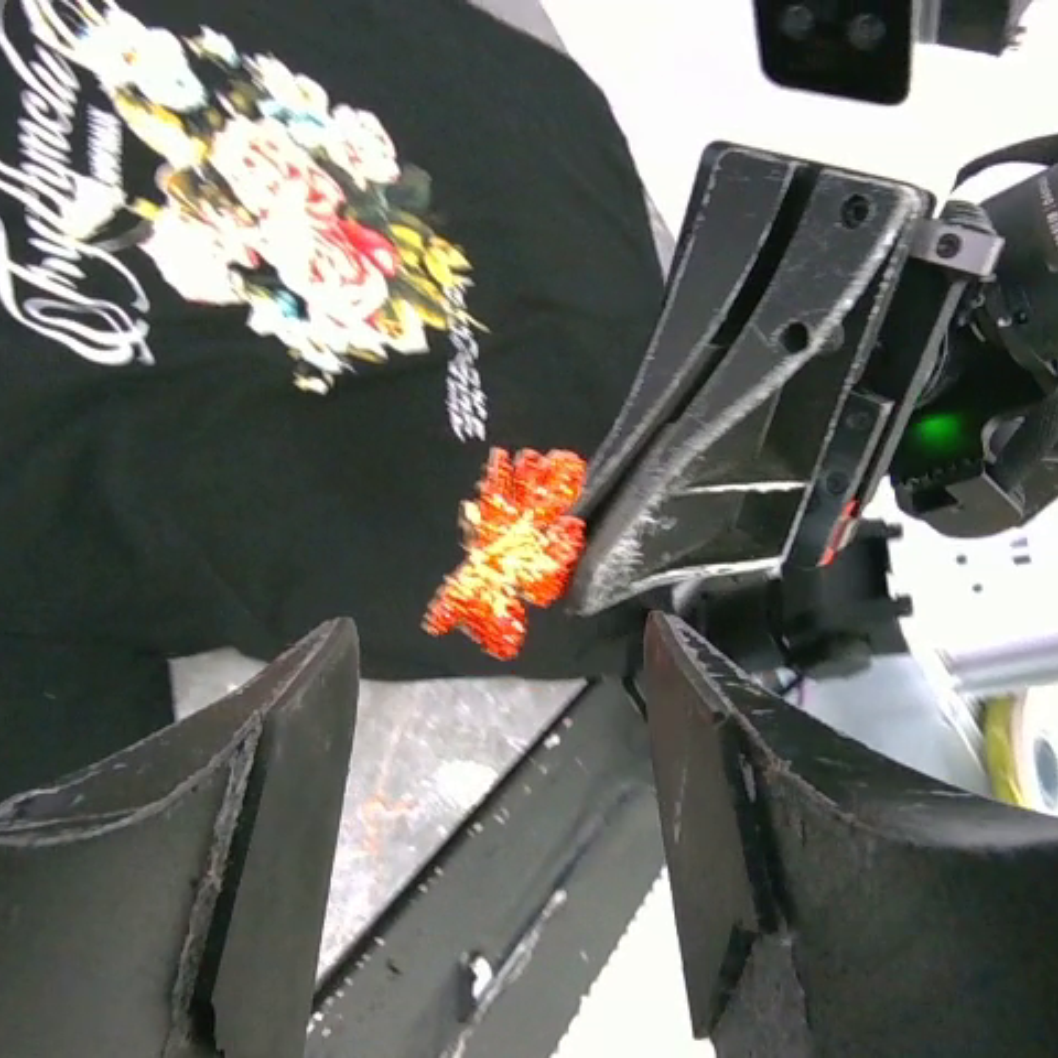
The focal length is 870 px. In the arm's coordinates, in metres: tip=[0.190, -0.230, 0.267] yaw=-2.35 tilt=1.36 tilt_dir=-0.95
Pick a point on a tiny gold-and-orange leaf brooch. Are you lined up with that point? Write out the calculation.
Tiny gold-and-orange leaf brooch: at (525, 538)
Going straight down, the gripper lands at: (85, 791)
Offset right in the picture ≈ 0.015 m
Offset up in the picture ≈ 0.027 m
Picture right, in the arm's axes = (cos(yaw), sin(yaw)) = (cos(-2.35), sin(-2.35)) = (-0.703, -0.711)
Picture up, in the arm's axes = (-sin(yaw), cos(yaw)) = (0.711, -0.703)
Move = offset right · picture right + offset up · picture up = 0.015 · (-0.703, -0.711) + 0.027 · (0.711, -0.703) = (0.009, -0.030) m
Goal = tip + move = (0.190, -0.230) + (0.009, -0.030) = (0.199, -0.260) m
Length of the move = √(0.009² + (-0.030)²) = 0.031 m
Lined up (within 0.02 m)? 0.031 ≥ 0.02, so no
